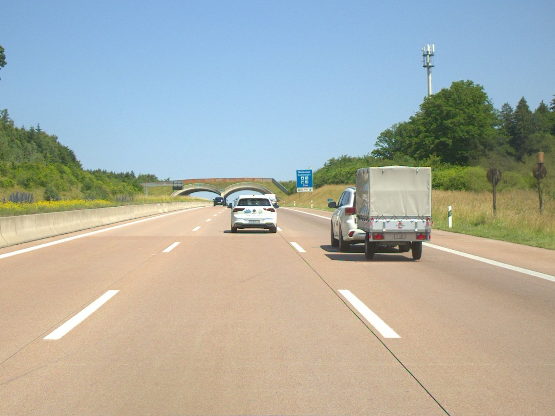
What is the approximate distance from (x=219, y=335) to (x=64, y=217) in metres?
30.4

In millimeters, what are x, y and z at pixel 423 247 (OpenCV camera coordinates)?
(3176, 855, 25912)

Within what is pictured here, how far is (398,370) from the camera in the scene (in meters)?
10.4

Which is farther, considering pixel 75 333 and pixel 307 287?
pixel 307 287

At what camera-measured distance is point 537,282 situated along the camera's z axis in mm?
20335

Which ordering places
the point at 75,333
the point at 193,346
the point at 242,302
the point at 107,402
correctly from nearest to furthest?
the point at 107,402 → the point at 193,346 → the point at 75,333 → the point at 242,302

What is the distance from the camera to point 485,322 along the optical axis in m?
14.0

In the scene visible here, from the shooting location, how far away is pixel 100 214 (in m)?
52.6

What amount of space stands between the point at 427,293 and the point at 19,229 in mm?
18947

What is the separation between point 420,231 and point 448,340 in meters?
12.3

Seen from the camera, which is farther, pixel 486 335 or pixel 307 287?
pixel 307 287

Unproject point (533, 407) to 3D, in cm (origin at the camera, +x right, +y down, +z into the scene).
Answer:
(184, 143, 860)

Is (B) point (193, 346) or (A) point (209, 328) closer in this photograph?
(B) point (193, 346)

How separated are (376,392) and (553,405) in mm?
1316

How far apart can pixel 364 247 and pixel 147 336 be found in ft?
55.9

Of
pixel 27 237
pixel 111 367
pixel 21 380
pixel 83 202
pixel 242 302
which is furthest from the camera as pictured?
pixel 83 202

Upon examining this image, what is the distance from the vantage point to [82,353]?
1122 cm

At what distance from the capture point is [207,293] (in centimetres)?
1772

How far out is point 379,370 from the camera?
10.3 meters

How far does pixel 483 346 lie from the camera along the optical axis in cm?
1202

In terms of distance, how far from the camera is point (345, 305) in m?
16.1

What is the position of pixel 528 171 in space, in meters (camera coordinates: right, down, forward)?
(10.89, -1.59, 51.75)

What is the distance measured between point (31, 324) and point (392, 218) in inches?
480
